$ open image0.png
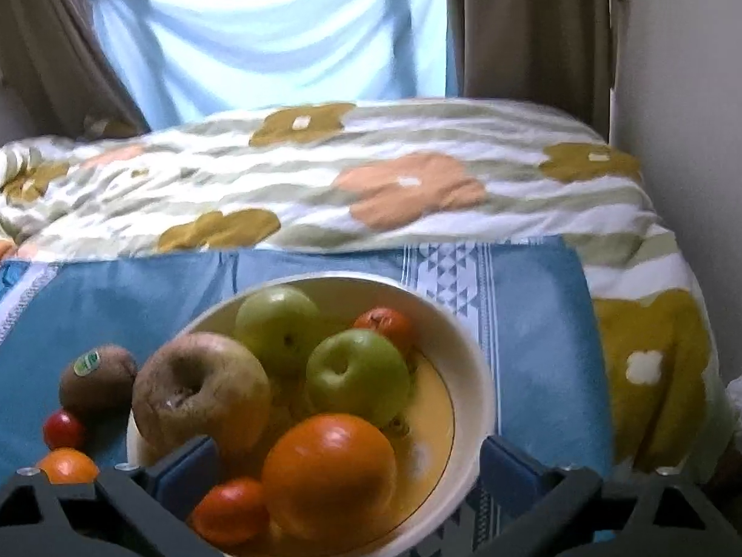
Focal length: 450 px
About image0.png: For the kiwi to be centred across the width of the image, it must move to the right.
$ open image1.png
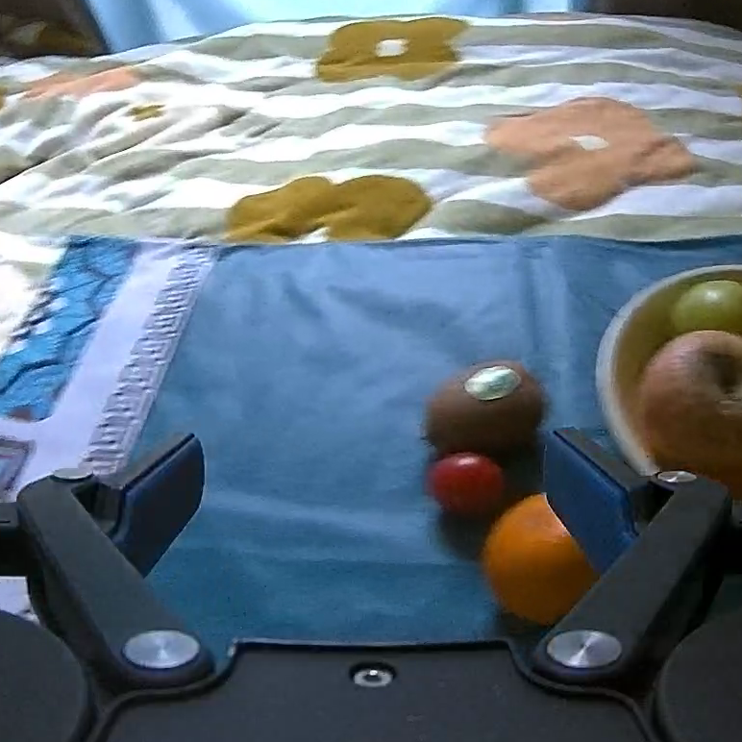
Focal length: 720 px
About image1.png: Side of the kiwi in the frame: right.
